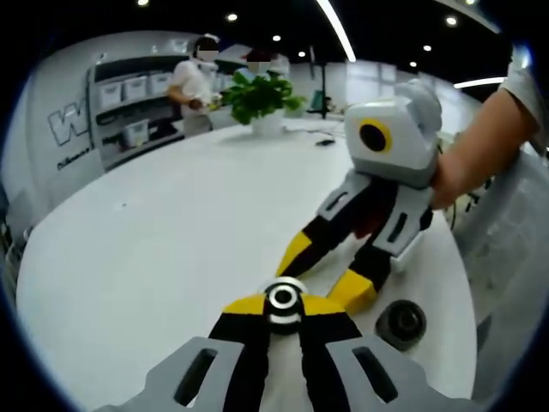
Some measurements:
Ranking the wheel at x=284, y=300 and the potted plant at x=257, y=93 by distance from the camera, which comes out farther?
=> potted plant
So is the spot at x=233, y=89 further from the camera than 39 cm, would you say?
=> yes
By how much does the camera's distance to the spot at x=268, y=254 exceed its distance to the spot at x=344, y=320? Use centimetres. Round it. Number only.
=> 12
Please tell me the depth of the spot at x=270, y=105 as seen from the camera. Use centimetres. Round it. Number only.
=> 65
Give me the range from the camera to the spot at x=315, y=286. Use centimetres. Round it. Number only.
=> 15
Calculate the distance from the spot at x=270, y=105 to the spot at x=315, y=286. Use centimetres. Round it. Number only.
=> 71
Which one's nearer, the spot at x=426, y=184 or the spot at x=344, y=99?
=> spot at x=426, y=184
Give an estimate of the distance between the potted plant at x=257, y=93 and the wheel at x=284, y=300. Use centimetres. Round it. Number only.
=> 74
